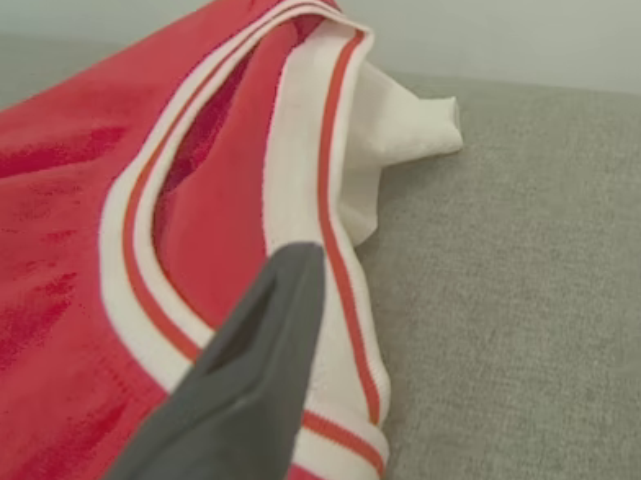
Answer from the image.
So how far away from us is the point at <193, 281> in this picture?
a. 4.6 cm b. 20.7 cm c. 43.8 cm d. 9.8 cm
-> b
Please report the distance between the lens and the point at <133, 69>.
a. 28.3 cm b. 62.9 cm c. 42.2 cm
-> a
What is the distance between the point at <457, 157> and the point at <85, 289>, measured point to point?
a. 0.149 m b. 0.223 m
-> a
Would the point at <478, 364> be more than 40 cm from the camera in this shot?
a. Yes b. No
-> b
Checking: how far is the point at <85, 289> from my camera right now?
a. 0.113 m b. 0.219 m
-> b
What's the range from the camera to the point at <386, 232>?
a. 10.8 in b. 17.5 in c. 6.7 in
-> a
